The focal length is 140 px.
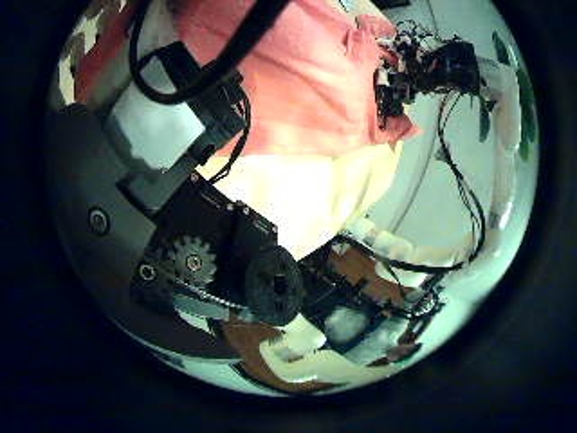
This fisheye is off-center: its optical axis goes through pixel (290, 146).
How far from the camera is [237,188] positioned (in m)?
0.182

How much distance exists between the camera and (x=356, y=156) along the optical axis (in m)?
0.333

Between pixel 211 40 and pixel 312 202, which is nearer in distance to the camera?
pixel 211 40

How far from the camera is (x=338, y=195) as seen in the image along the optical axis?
34.4 cm

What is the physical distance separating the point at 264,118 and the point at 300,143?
0.075 m

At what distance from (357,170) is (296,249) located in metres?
0.285

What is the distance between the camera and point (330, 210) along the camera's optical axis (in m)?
0.346

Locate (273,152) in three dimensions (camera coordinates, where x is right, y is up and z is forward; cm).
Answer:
(-2.6, -0.9, 19.8)

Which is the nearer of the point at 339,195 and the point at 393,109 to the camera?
the point at 393,109

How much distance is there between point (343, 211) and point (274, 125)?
0.375 metres

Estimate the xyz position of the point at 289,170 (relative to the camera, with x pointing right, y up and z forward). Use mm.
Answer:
(-2, -41, 225)

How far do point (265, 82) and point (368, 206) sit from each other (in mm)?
659

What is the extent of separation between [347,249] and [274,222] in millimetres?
1762

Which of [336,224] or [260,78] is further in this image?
[336,224]

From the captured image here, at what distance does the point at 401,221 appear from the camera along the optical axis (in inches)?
39.50

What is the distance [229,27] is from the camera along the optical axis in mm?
113

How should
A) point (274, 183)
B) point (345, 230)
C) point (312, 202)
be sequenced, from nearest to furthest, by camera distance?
point (274, 183)
point (312, 202)
point (345, 230)

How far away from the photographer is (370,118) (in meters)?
0.301

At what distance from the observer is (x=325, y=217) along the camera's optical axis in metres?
0.345

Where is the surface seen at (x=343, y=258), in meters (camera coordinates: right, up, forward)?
(0.661, -1.413, 1.321)

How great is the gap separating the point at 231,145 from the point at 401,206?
5.014 feet

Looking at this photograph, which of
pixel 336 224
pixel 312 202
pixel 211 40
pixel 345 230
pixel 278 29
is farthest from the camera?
pixel 345 230

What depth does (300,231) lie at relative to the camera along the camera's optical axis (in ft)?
0.991
